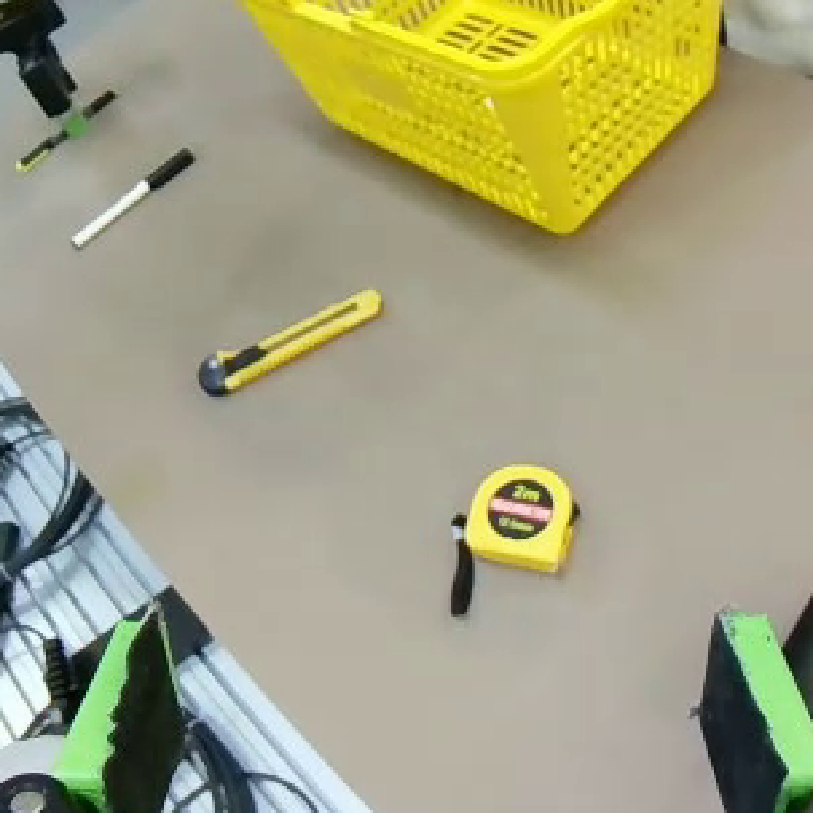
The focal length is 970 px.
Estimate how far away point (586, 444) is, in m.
0.585
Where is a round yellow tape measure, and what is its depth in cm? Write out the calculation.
Position in the image: (521, 513)
Opposite edges: (459, 552), (573, 498)
Size in pixels = sqrt((573 - 459)^2 + (552 - 498)^2) = 126 px
Actual size: about 7.4 cm
Distance = focal length * actual size / size in pixels = 970 * 7.4 / 126 = 57.0 cm
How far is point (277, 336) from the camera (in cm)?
69.5
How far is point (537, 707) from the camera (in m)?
0.498
